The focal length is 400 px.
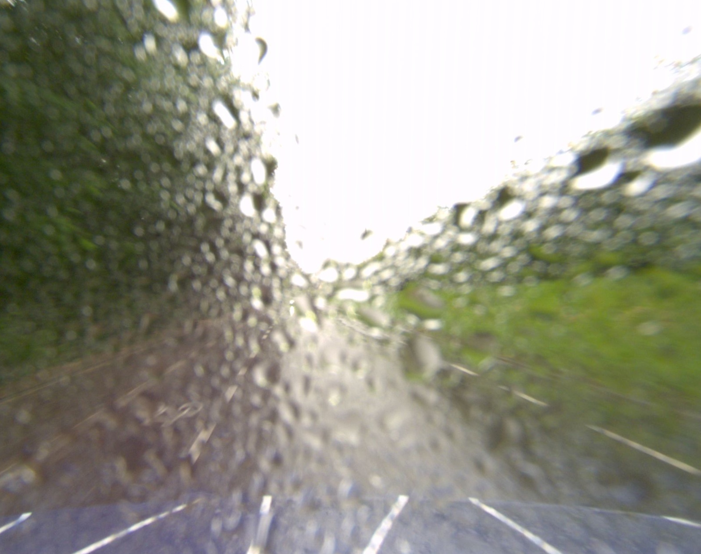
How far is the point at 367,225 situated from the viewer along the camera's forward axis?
1297 inches

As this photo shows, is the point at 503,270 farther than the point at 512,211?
Yes

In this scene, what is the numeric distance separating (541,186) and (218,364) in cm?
1131

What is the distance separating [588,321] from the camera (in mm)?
9305

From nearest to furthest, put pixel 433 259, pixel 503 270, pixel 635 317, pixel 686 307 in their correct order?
pixel 686 307 → pixel 635 317 → pixel 503 270 → pixel 433 259

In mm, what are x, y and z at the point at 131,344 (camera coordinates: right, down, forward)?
(-6390, 1960, 10567)

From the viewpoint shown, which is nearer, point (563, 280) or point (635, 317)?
point (635, 317)

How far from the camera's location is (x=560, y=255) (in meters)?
14.1

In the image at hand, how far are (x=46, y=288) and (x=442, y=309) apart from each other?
14222 millimetres

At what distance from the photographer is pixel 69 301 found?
6.95 meters

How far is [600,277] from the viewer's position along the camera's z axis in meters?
12.4

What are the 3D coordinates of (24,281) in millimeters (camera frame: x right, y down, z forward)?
(-5455, 57, 5778)

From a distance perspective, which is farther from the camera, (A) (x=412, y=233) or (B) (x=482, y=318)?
(A) (x=412, y=233)

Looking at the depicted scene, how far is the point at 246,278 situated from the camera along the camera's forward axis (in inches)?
1223

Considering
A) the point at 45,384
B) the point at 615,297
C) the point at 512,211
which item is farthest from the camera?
the point at 512,211

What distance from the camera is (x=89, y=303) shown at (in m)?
7.88

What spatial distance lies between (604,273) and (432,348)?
527 cm

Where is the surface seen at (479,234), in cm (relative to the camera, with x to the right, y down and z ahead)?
(530, -179, 1929)

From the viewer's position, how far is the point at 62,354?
6793 mm

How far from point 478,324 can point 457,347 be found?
1260mm

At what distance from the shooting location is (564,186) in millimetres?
12737

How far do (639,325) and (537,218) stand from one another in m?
7.23

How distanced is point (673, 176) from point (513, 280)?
6.61 m
